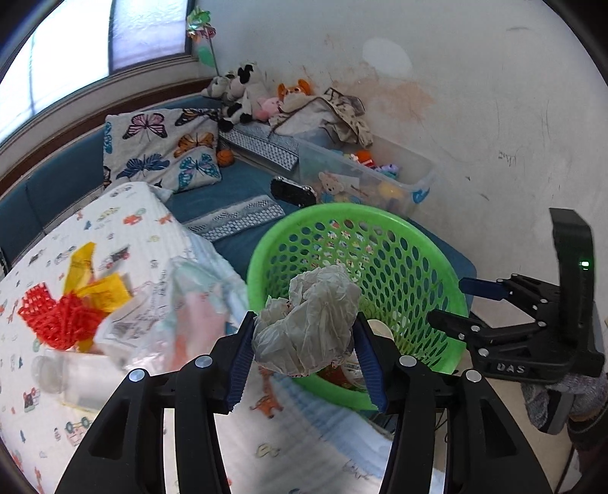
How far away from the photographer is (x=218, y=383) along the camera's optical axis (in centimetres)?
6.7

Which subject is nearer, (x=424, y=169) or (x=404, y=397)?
(x=404, y=397)

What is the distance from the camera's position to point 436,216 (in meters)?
0.781

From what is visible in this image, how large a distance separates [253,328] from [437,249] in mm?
294

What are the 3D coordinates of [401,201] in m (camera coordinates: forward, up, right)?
(0.605, 0.161, 0.275)

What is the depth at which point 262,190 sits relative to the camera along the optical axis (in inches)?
35.56

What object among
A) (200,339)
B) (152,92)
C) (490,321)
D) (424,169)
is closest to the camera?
(200,339)

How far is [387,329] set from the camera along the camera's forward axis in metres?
0.389

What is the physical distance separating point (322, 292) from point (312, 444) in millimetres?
134

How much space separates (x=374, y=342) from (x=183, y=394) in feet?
0.238

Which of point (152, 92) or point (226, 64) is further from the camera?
point (226, 64)

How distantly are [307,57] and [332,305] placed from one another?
3.677 feet

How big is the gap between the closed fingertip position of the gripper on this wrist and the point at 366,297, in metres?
0.332

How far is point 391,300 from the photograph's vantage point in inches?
15.23

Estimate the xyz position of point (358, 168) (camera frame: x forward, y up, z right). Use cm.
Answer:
(58.0, 24.2, 14.8)

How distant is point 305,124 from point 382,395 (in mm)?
943

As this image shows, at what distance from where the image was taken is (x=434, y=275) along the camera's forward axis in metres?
0.298

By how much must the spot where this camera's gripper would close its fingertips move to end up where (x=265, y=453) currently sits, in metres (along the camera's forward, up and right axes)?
(0.001, -0.115, -0.029)

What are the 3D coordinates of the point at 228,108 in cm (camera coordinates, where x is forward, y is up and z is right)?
(100.4, 78.9, -39.1)

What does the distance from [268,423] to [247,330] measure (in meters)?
0.110

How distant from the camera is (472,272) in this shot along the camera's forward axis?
686mm

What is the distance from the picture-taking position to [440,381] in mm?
64

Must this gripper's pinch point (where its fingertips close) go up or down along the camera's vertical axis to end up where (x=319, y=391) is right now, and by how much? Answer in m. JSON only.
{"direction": "down", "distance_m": 0.074}

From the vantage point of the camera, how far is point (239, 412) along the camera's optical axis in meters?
0.153

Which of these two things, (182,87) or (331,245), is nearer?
(331,245)

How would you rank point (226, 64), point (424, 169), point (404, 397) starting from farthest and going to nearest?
1. point (226, 64)
2. point (424, 169)
3. point (404, 397)

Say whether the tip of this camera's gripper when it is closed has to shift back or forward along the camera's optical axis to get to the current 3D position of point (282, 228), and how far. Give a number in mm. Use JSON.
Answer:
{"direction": "forward", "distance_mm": 154}
